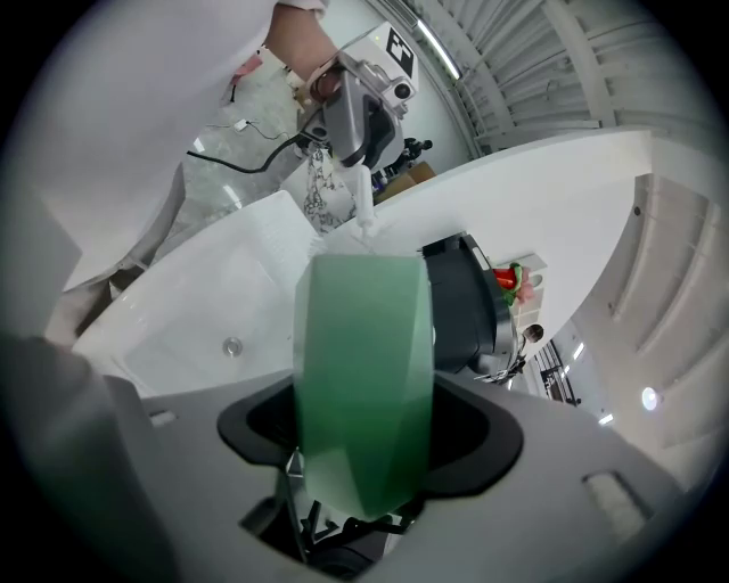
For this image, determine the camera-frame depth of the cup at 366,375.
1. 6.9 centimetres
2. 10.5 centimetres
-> 1
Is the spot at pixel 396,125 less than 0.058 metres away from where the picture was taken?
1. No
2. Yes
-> 1
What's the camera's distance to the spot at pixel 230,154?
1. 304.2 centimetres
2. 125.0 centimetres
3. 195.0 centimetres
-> 2
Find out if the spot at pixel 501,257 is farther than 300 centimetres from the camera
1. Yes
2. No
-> 2
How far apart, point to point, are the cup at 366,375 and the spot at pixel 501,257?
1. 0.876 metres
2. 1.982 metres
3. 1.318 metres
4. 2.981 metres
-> 2
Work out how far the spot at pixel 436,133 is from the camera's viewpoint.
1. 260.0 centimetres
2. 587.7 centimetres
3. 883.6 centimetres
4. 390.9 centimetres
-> 1
